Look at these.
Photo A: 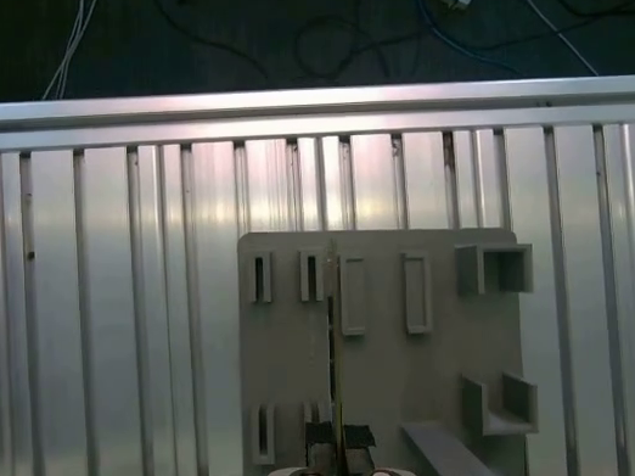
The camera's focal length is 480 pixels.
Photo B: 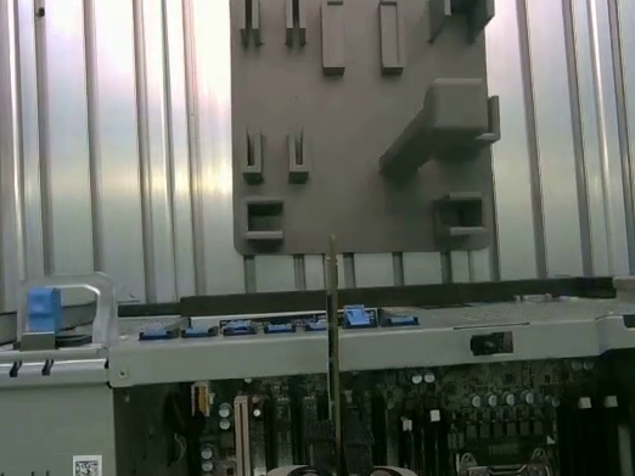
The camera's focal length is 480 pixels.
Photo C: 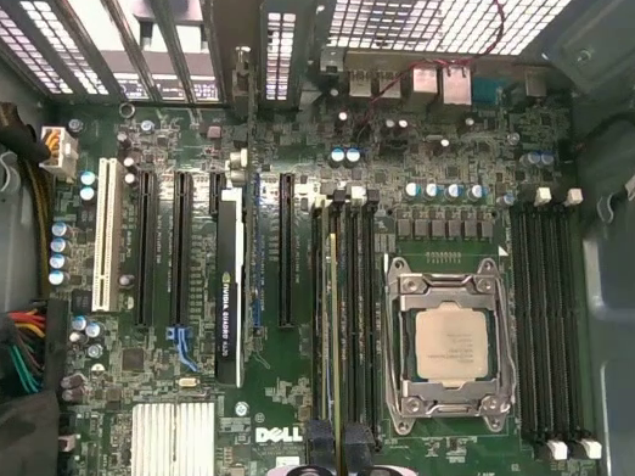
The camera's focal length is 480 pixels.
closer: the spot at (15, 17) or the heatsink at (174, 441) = spot at (15, 17)
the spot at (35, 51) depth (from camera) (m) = 0.23
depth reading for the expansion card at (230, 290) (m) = 0.21
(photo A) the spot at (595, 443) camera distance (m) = 0.36
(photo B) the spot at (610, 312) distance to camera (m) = 0.25
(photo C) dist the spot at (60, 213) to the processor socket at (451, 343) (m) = 0.24
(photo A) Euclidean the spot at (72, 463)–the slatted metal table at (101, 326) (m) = 0.10
